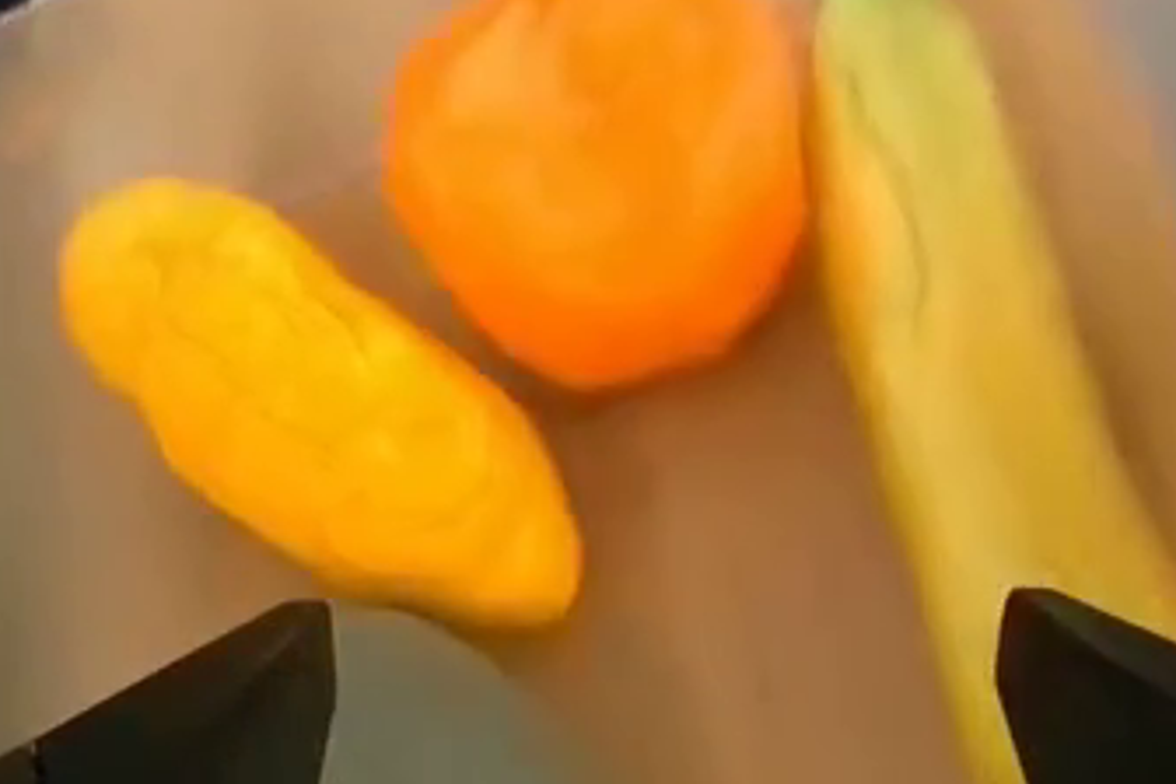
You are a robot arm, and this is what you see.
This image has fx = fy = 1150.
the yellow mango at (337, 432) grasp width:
43 mm
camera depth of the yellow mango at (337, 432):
181 mm
